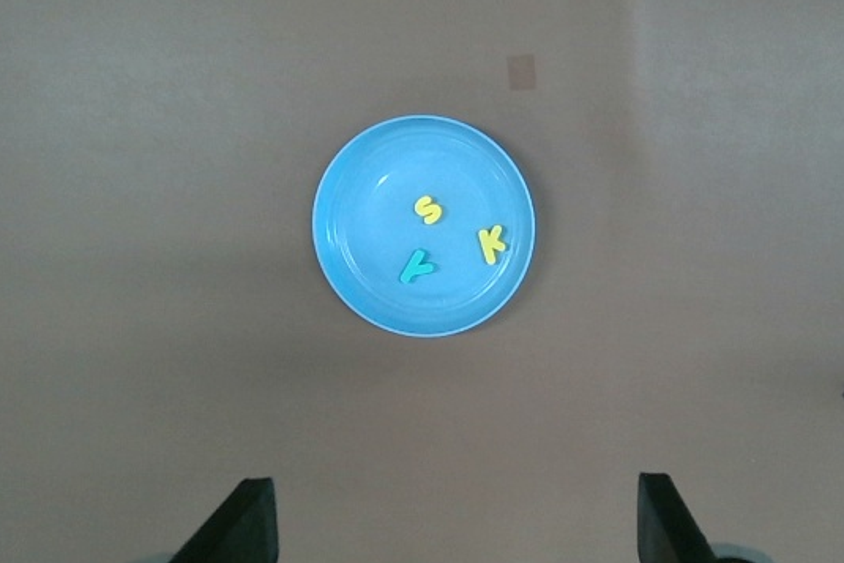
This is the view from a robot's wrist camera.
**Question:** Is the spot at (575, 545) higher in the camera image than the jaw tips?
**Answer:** no

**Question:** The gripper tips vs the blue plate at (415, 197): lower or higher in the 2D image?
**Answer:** lower

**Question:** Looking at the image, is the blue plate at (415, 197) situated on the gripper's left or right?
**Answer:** left

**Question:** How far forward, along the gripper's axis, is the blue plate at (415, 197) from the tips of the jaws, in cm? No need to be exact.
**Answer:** roughly 40 cm

